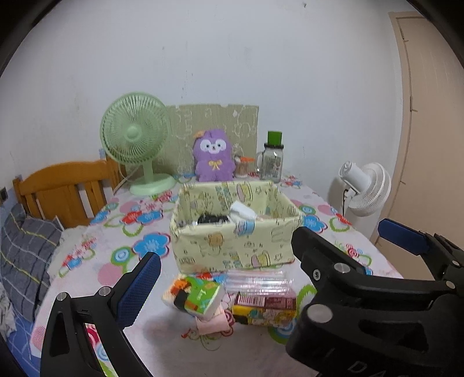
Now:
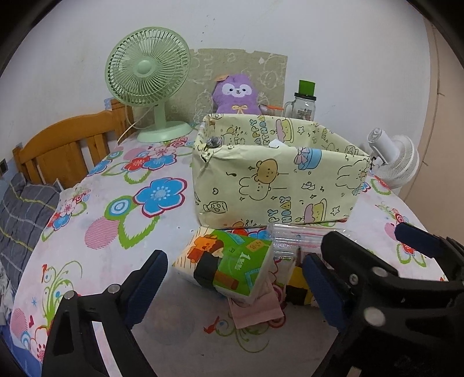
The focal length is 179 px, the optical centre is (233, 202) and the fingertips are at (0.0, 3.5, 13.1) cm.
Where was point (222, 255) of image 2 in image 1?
[190, 291]
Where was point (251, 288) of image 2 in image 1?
[205, 309]
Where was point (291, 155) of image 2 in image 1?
[231, 228]
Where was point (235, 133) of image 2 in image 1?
[205, 198]
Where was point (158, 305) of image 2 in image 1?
[153, 321]
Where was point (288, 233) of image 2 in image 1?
[237, 277]
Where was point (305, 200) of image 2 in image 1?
[249, 253]
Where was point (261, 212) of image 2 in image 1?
[218, 262]
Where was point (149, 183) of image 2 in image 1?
[142, 237]
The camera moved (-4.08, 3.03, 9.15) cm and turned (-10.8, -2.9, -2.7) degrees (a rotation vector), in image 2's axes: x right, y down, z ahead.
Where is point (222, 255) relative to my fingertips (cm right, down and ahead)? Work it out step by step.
Match in image 1: (190, 291)
Lens distortion: too large to triangulate
Depth ≈ 13.6 cm
Right of the camera ≈ -0.9 cm
Down from the camera ≈ 4.2 cm
From the fingertips = (right, down, depth) − fingertips = (-0.9, 4.2, 13.6) − (0.0, 3.5, 13.1) = (-0.9, 0.7, 0.5) cm
Between the fingers? yes
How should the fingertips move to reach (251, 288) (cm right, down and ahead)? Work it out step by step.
Match in image 1: (205, 309)
Lens distortion: too large to triangulate
Depth ≈ 11.2 cm
Right of the camera ≈ 1.2 cm
Down from the camera ≈ 5.9 cm
From the fingertips = (right, down, depth) − fingertips = (1.2, 5.9, 11.2) − (0.0, 3.5, 13.1) = (1.2, 2.4, -1.9) cm
Between the fingers? no
